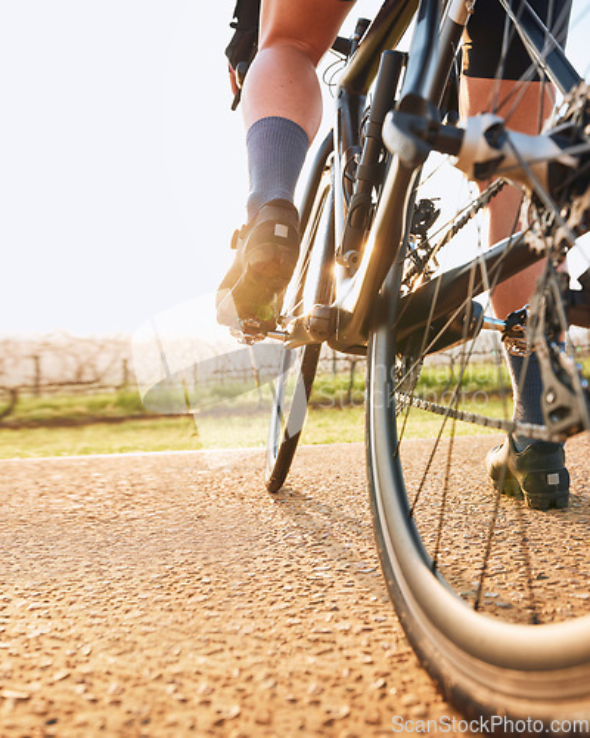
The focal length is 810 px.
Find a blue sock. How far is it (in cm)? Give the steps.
Position in the image: (273, 161)
Edge pixels: (251, 219), (283, 118)
Span in the image = √((283 − 251)² + (219 − 118)²) = 106 px
True span ≈ 16.3 cm
Distance = focal length × true span ÷ span in the image = 810 × 16.3 ÷ 106 = 124.6 cm
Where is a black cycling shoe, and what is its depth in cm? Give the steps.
Position in the image: (260, 269)
Edge pixels: (239, 329), (285, 199)
Span in the image = √((285 − 239)² + (329 − 199)²) = 138 px
True span ≈ 20.6 cm
Distance = focal length × true span ÷ span in the image = 810 × 20.6 ÷ 138 = 120.9 cm
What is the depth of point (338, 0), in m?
1.211
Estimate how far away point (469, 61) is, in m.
1.266
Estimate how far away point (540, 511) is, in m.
1.286
